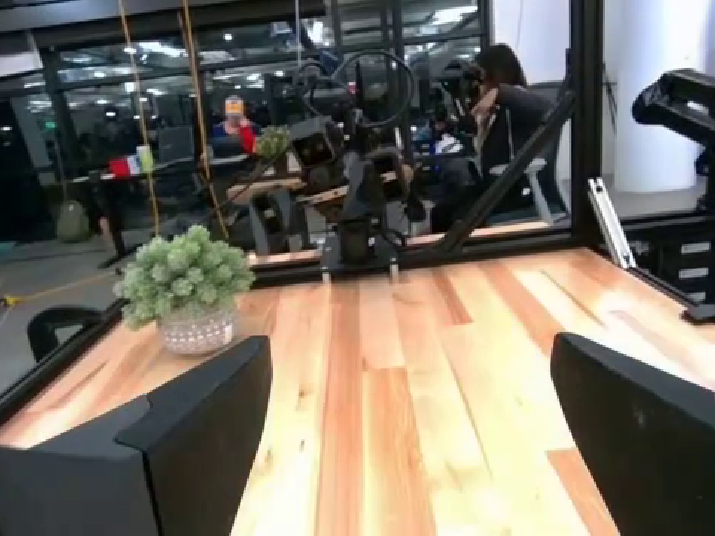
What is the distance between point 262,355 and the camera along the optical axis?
0.328 feet

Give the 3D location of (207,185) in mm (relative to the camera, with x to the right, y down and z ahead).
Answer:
(-1146, -634, 3740)

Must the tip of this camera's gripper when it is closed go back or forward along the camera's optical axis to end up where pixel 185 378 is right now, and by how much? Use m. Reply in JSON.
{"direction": "back", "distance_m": 0.027}

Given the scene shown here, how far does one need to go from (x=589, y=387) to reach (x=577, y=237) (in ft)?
2.43

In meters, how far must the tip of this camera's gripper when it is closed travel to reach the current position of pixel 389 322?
0.49

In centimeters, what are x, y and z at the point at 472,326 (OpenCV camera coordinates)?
(13.4, 6.8, 55.3)

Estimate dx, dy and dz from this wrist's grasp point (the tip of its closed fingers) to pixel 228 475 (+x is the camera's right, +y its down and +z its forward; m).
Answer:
(-0.036, 0.016, -0.025)

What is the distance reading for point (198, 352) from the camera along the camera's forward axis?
56.5cm

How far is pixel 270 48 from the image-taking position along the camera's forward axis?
12.995ft

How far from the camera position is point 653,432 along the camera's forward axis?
2.84 inches

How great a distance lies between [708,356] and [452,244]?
0.40 metres

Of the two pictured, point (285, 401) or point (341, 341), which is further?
point (341, 341)

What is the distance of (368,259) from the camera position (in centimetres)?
77.0

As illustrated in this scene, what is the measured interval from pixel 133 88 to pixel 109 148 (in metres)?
0.58

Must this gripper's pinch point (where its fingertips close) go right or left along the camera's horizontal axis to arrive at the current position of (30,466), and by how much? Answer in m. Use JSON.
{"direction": "left", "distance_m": 0.042}

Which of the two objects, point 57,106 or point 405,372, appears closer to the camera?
point 405,372

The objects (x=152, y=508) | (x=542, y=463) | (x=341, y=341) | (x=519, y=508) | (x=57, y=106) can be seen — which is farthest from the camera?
(x=57, y=106)

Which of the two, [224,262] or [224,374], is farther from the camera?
[224,262]

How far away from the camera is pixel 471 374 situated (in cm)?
46.1

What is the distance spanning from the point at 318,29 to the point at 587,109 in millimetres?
3610

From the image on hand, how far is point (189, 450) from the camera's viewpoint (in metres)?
0.07

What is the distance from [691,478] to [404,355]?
1.487 feet

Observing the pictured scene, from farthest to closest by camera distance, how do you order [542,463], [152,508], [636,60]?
1. [636,60]
2. [542,463]
3. [152,508]

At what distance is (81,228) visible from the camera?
180.65 inches

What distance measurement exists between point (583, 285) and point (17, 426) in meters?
0.66

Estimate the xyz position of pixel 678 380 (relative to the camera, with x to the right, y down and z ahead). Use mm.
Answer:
(54, 19, 78)

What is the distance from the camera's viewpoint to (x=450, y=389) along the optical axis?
44.1 centimetres
